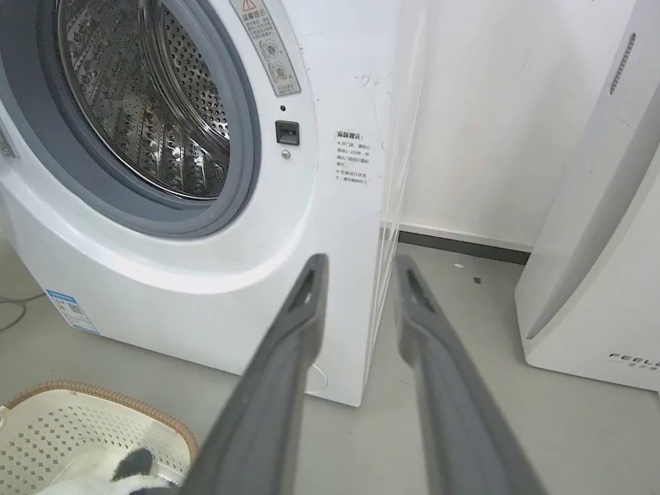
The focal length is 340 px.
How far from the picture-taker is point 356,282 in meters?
0.390

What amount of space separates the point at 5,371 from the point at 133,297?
373mm

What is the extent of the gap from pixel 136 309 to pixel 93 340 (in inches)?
9.46

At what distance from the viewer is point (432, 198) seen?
2.807 ft

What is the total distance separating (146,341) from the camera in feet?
2.136

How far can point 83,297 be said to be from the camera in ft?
2.008

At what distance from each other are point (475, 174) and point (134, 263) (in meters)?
0.722

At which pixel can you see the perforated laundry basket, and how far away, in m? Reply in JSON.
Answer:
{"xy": [47, 427], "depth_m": 0.501}

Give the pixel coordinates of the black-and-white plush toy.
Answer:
(129,471)

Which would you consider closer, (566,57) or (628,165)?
(628,165)

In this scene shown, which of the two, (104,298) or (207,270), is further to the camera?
(104,298)

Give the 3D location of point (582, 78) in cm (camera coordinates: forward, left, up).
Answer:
(61.3, -49.2, 33.0)

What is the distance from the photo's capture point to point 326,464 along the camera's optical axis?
536mm

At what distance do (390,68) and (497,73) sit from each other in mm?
547

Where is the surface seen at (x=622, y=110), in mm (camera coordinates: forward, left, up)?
(415, -391, 184)

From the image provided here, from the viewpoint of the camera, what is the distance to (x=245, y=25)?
28.0 centimetres

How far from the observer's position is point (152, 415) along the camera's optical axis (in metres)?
0.447

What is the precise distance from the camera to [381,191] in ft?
1.021

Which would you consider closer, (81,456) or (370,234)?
(370,234)
